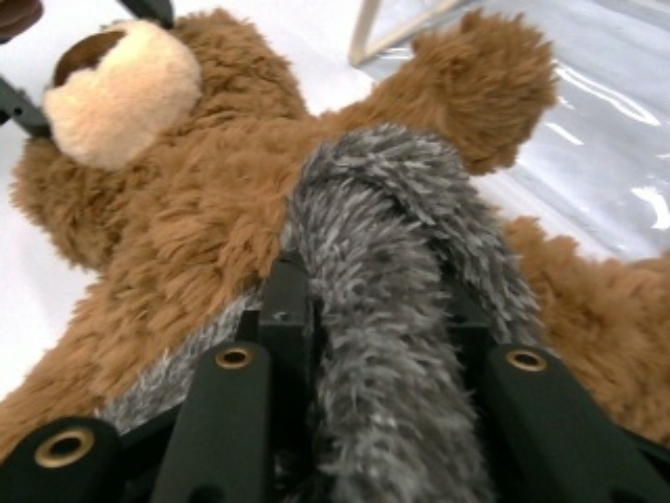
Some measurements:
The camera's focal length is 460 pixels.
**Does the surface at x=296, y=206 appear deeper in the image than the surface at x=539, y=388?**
Yes.

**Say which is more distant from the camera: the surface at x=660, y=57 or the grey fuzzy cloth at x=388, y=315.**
It would be the surface at x=660, y=57.

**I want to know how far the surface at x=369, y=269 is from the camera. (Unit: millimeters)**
It's 84 millimeters away.

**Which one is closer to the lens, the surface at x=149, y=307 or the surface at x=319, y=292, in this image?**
It's the surface at x=319, y=292.

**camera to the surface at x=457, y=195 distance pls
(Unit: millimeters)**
It's about 96 millimeters away.

